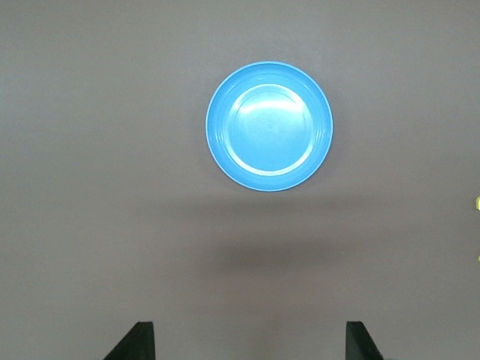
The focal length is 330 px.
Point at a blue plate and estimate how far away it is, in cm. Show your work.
Location: (270, 118)
Edge pixels: (269, 61), (269, 191)
Span in pixels = 191 − 61 = 130 px
Actual span ≈ 19.7 cm
Depth = focal length × actual span ÷ span in pixels = 330 × 19.7 ÷ 130 = 50.0 cm
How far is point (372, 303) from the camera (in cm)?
59.5
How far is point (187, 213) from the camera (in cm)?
56.0
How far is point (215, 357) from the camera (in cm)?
62.3
